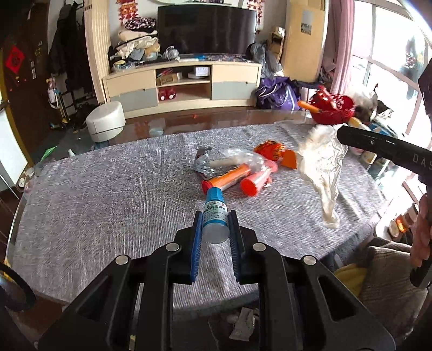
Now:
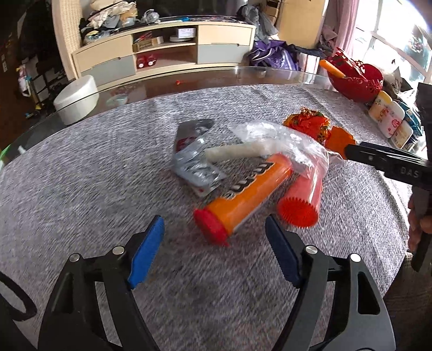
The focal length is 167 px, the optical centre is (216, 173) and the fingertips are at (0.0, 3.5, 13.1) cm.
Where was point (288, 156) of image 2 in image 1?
[248, 164]
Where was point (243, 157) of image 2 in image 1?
[227, 165]
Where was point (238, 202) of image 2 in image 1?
[220, 178]
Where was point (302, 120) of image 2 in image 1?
[264, 146]
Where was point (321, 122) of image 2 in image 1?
[275, 147]
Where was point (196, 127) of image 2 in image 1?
[205, 149]
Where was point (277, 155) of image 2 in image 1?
[243, 164]
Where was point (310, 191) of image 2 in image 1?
[256, 178]
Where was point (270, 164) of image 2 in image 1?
[238, 167]
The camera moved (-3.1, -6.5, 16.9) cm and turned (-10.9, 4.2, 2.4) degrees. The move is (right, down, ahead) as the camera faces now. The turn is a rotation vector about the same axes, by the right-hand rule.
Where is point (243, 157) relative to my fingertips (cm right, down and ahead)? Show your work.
In image 1: (227, 165)
Lens distortion: small
With the camera's turn undone = (227, 165) rotated by (10.9, -4.2, -2.4) degrees = (214, 132)
Parallax in x = 214 - 243 = -29 px
Pixels from centre = 214 - 216 = -2 px
Depth = (focal length * move right - pixels from centre * move ahead) / parallax = (167 * (-3.1) - (-2) * 16.9) / (-29) = (-517.7 - (-33.8)) / (-29) = -483.9 / (-29) = 16.7 cm
Right of the camera = (x - centre x) * depth / focal length = (243 - 216) * 16.7 / 167 = 2.7 cm
Down from the camera = (y - centre y) * depth / focal length = (157 - 173) * 16.7 / 167 = -1.6 cm
From the fingertips = (right, down, depth) - fingertips = (2.7, -1.6, 16.7) - (0.0, 3.5, 13.1) = (2.7, -5.1, 3.6) cm
Between the fingers? no
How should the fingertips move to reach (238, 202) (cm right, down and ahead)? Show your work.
In image 1: (220, 178)
Lens distortion: small
With the camera's turn undone = (220, 178) rotated by (10.9, -4.2, -2.4) degrees = (207, 146)
Parallax in y = 146 - 202 = -56 px
Pixels from centre = 146 - 173 = -27 px
Depth = (focal length * move down - pixels from centre * move ahead) / parallax = (167 * (-6.5) - (-27) * 16.9) / (-56) = (-1085.5 - (-456.3)) / (-56) = -629.2 / (-56) = 11.2 cm
Right of the camera = (x - centre x) * depth / focal length = (238 - 216) * 11.2 / 167 = 1.5 cm
Down from the camera = (y - centre y) * depth / focal length = (202 - 173) * 11.2 / 167 = 1.9 cm
From the fingertips = (right, down, depth) - fingertips = (1.5, 1.9, 11.2) - (0.0, 3.5, 13.1) = (1.5, -1.6, -1.9) cm
Between the fingers? no
